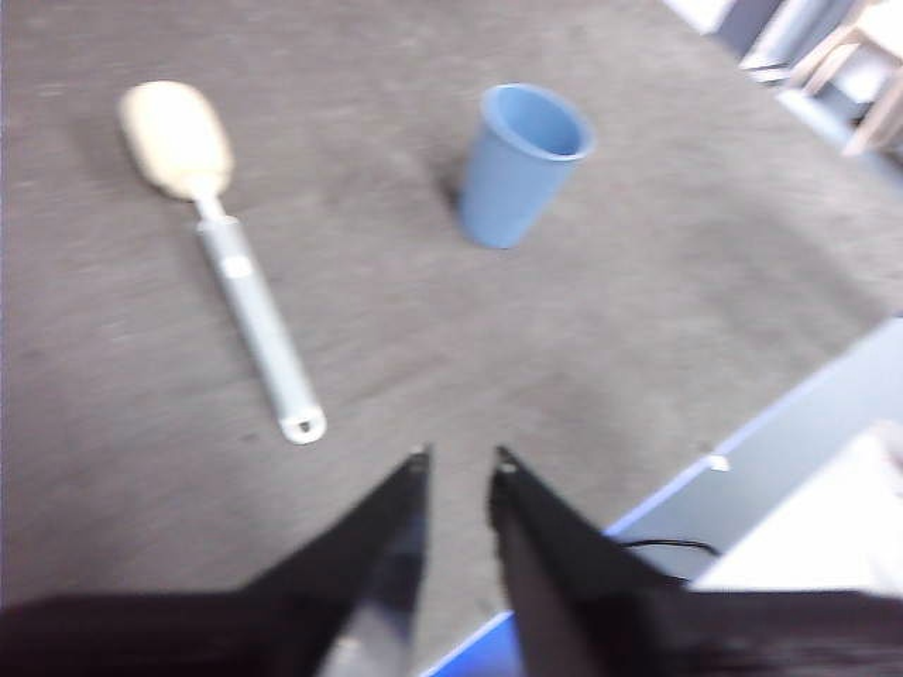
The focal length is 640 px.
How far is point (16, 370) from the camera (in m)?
0.338
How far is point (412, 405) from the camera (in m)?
0.408
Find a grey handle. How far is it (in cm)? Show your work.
Position in the image: (302, 422)
Edge pixels: (244, 337), (281, 321)
Span in pixels = sqrt((281 - 244)**2 + (337 - 321)**2) = 40 px
Physical span ~ 2.4 cm
Distance = focal length * physical span / span in pixels = 640 * 2.4 / 40 = 38.4 cm
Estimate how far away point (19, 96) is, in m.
0.445
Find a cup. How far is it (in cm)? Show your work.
Position in the image: (515, 177)
Edge pixels: (509, 247), (545, 89)
Span in pixels = sqrt((545 - 509)**2 + (247 - 89)**2) = 162 px
Physical span ~ 12.2 cm
Distance = focal length * physical span / span in pixels = 640 * 12.2 / 162 = 48.2 cm
